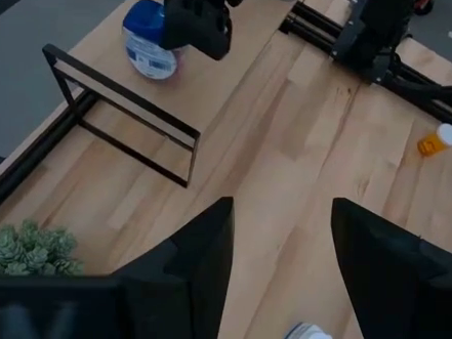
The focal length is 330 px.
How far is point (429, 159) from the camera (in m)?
0.68
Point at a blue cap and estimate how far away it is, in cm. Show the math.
Position in the image: (145, 17)
Opposite edges: (139, 35), (153, 0)
Apparent size = sqrt((153 - 139)**2 + (35 - 0)**2) = 38 px
Physical size ~ 4.1 cm
Distance from the camera = focal length * physical size / apparent size = 330 * 4.1 / 38 = 35.6 cm
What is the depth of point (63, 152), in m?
0.50
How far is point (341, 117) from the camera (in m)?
0.66
